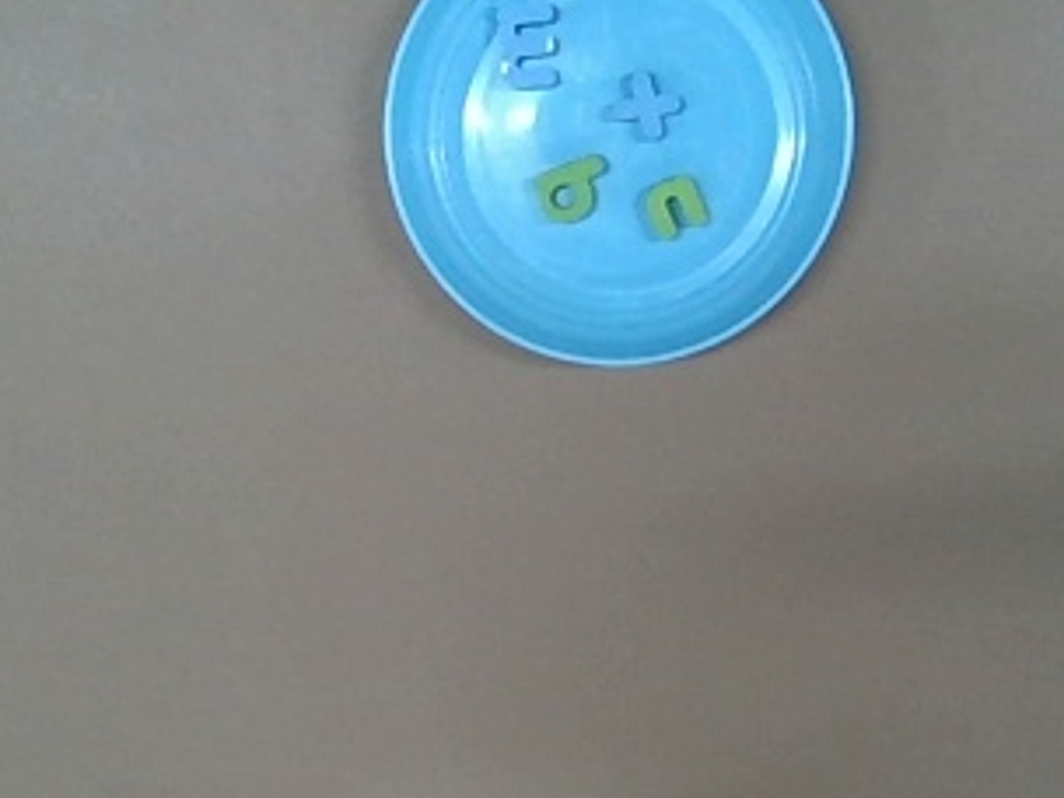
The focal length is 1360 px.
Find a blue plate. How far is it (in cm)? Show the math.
Location: (624, 89)
Opposite edges: (386, 126), (852, 126)
Size in the image = 852 − 386 = 466 px
Actual size ≈ 19.9 cm
Distance = focal length × actual size / size in the image = 1360 × 19.9 / 466 = 58.1 cm
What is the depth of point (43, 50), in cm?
60.2
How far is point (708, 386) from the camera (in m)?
0.620
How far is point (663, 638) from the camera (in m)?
0.642
